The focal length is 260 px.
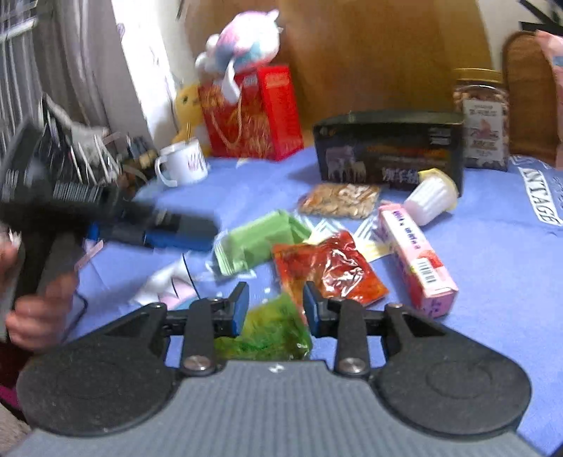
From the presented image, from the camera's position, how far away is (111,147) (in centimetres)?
77.2

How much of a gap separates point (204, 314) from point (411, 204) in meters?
0.209

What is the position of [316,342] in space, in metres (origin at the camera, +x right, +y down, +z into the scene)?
(0.028, 0.078, 0.156)

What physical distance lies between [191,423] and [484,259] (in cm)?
22.4

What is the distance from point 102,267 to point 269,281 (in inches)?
10.42

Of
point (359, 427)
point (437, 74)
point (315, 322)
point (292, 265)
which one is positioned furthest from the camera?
point (437, 74)

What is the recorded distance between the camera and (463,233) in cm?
19.3

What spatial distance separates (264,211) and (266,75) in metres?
0.301

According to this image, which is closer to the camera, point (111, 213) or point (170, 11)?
point (111, 213)

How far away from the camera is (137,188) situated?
0.769 metres

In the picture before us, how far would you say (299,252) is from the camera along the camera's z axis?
21.7 centimetres

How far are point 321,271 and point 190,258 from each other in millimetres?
155

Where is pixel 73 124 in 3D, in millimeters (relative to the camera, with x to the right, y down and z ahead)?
(-694, -341, 652)

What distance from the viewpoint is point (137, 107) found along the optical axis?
72.0 centimetres

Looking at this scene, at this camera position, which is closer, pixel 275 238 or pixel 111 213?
pixel 111 213

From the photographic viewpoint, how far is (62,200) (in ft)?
0.369

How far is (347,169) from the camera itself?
0.337m

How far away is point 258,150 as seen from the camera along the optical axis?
0.541m

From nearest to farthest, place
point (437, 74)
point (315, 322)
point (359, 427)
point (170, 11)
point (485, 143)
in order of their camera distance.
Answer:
point (359, 427) < point (315, 322) < point (485, 143) < point (437, 74) < point (170, 11)

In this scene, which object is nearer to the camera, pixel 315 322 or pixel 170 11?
pixel 315 322

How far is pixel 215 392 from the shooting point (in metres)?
0.046

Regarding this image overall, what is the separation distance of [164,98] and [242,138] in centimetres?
44.0

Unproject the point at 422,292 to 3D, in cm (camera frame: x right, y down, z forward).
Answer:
(9.1, 4.2, 13.7)
